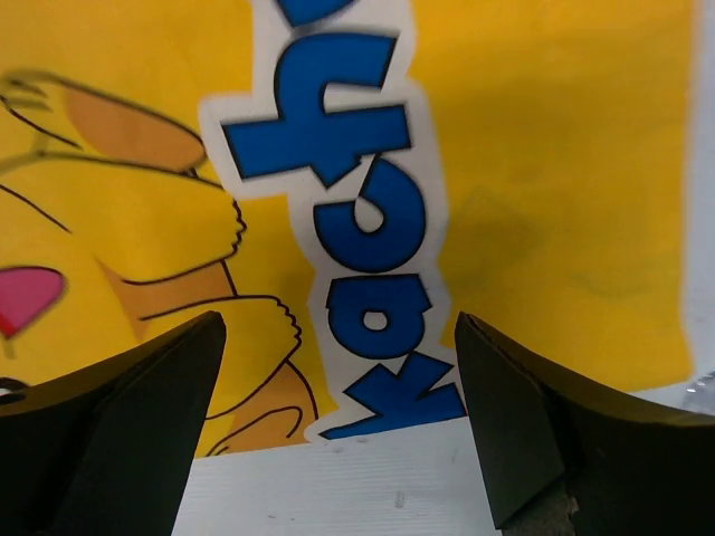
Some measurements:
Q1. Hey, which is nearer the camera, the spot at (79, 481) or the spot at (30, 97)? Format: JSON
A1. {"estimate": "spot at (79, 481)"}

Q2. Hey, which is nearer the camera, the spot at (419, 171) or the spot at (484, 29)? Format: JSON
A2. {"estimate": "spot at (484, 29)"}

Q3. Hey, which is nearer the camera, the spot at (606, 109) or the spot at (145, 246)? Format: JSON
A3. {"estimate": "spot at (606, 109)"}

